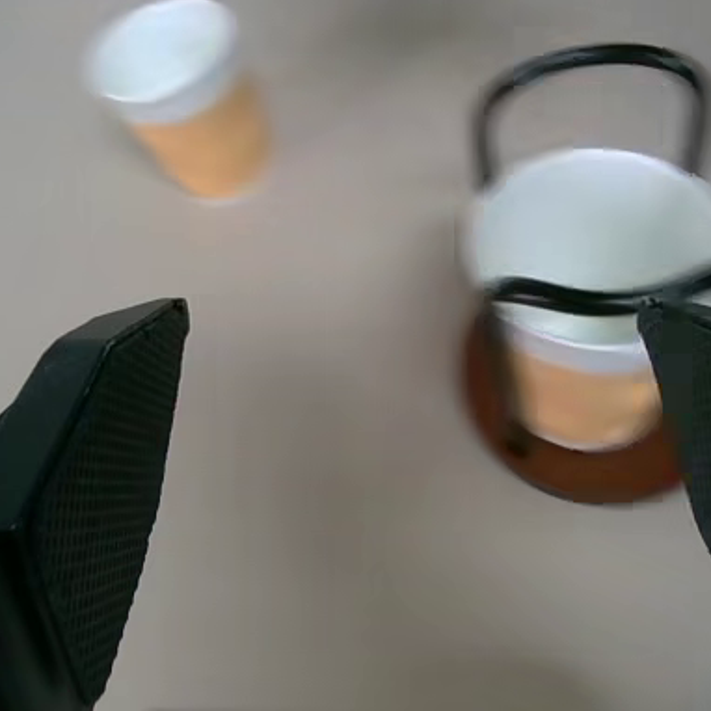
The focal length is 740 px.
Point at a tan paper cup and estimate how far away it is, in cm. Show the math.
Pixel: (168, 67)
Edges: (128, 15), (265, 166)
Size in the image = √((265 − 128)² + (166 − 15)²) = 204 px
Actual size ≈ 10.0 cm
Distance = focal length × actual size ÷ size in the image = 740 × 10.0 ÷ 204 = 36.3 cm
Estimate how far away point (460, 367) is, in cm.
29.8
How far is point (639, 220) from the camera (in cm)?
22.1
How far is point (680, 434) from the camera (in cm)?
9.2
